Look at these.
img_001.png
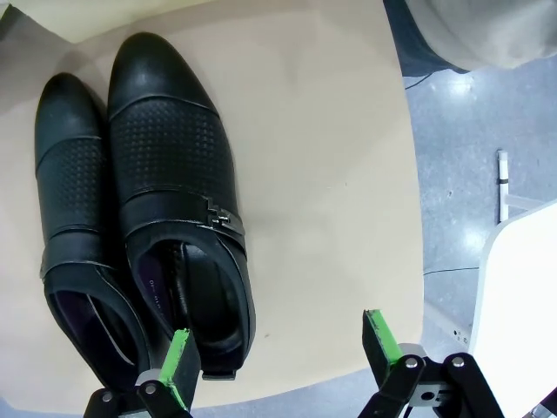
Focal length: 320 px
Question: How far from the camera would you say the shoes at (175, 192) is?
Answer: 0.190 m

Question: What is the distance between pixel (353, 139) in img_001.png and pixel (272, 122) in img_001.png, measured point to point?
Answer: 0.077 m

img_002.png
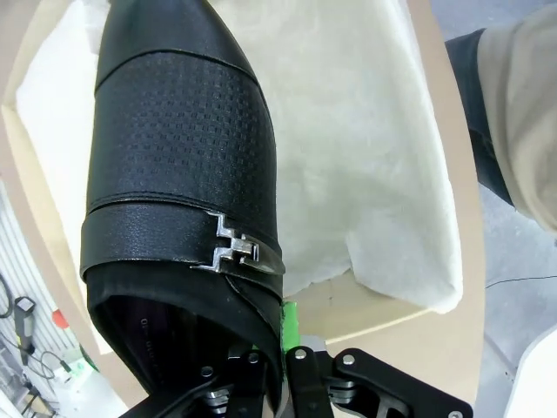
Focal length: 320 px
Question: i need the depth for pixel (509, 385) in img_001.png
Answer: 0.424 m

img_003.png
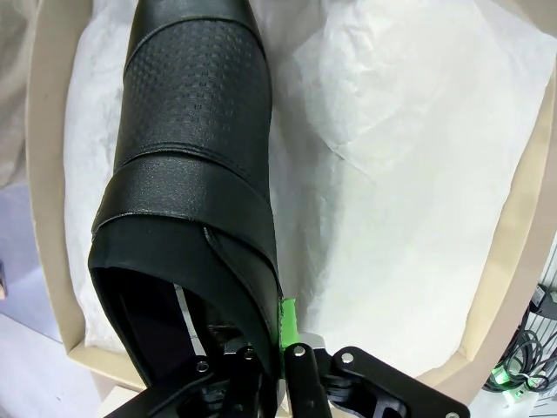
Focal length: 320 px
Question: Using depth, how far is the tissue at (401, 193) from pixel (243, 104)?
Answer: 0.108 m

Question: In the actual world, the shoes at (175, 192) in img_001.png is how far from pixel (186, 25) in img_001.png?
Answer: 0.162 m

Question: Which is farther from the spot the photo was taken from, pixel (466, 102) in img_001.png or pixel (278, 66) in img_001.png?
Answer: pixel (466, 102) in img_001.png

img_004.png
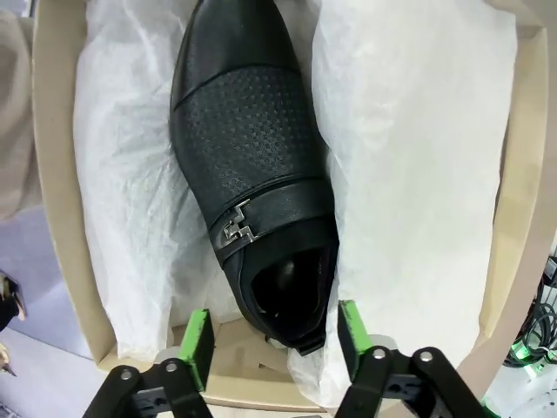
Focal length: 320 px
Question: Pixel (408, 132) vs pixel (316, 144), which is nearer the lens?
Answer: pixel (408, 132)

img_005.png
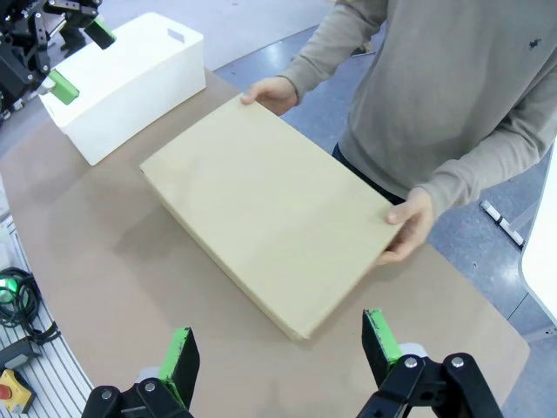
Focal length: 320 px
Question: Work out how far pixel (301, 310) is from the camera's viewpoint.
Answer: 0.364 m

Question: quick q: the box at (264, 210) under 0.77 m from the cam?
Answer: yes

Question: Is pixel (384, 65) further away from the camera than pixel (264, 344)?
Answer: yes

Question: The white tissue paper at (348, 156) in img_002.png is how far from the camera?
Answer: 0.314 m

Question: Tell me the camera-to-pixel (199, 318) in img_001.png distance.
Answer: 0.217 m

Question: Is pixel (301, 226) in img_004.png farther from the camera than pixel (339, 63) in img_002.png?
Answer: no

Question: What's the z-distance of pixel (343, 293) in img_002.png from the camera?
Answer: 0.299 m

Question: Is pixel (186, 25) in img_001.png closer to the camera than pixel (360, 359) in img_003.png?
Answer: no

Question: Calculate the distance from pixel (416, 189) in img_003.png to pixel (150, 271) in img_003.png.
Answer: 0.160 m

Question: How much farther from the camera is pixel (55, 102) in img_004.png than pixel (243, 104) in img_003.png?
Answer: 0.070 m

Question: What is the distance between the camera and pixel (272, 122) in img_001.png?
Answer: 0.267 m

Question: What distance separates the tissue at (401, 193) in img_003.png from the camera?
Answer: 0.175 m

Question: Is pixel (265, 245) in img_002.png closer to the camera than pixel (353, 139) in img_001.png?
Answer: yes

